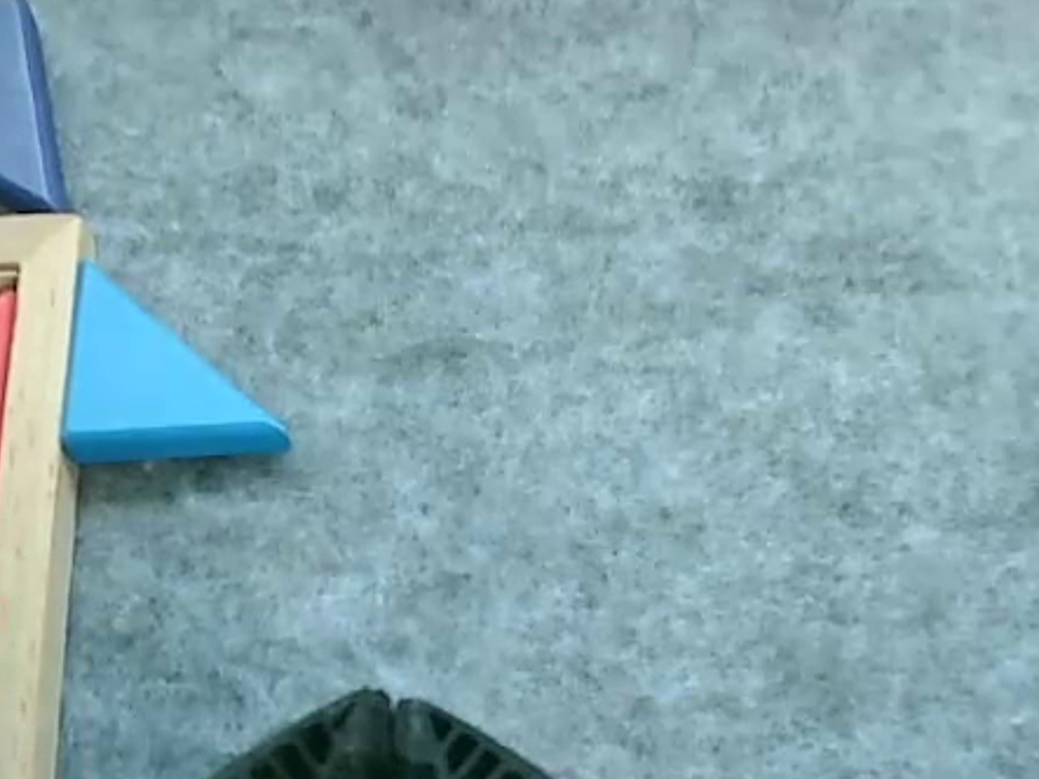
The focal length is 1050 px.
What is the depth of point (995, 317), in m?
0.18
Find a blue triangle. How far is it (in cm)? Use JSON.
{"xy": [144, 397], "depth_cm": 16.3}
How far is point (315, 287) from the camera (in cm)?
18.0
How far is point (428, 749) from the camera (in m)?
0.11
